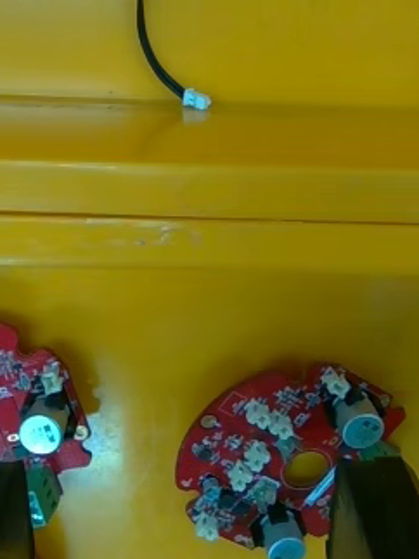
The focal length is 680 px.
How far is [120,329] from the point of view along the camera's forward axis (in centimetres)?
26.9

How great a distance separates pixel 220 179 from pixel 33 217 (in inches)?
2.03

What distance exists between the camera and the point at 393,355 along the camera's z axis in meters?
0.280

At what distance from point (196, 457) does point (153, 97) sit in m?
0.141

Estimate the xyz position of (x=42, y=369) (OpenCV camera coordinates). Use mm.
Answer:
(-62, 32, 258)

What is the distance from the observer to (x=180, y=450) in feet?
0.921

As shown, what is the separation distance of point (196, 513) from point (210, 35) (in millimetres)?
189

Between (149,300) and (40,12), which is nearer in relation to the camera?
(40,12)

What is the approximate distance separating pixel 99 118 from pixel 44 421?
0.357 ft

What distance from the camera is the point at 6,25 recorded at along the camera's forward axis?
0.219m

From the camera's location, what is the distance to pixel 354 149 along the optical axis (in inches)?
7.73

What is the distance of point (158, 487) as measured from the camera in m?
0.302

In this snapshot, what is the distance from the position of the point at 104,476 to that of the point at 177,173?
16.5 centimetres

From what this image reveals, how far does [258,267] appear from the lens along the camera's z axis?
191mm

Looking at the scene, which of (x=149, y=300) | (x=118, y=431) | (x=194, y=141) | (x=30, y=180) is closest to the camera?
(x=30, y=180)

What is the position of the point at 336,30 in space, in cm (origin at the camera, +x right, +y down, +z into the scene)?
(4.4, -8.5, 22.5)

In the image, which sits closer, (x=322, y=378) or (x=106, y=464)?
(x=322, y=378)

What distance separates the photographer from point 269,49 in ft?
0.745

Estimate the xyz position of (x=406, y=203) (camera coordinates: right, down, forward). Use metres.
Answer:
(0.053, -0.021, 0.185)

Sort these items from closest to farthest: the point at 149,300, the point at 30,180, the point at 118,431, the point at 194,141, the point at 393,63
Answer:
the point at 30,180, the point at 194,141, the point at 393,63, the point at 149,300, the point at 118,431

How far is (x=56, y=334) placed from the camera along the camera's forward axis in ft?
0.883

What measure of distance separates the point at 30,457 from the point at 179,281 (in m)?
0.089

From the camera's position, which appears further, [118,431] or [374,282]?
[118,431]
